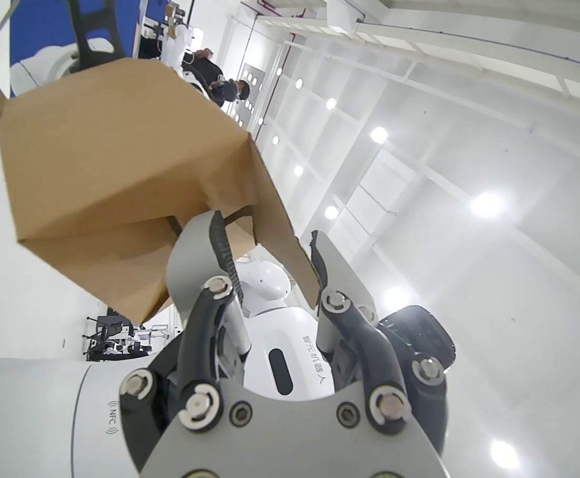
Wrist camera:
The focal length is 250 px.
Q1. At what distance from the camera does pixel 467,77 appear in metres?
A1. 3.18

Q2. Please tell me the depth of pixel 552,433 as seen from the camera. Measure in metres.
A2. 2.05

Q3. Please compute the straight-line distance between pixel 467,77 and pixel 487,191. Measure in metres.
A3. 1.63

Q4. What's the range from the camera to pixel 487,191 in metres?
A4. 2.91

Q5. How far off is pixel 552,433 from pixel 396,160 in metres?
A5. 3.75

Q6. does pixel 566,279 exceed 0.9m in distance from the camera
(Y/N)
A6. Y

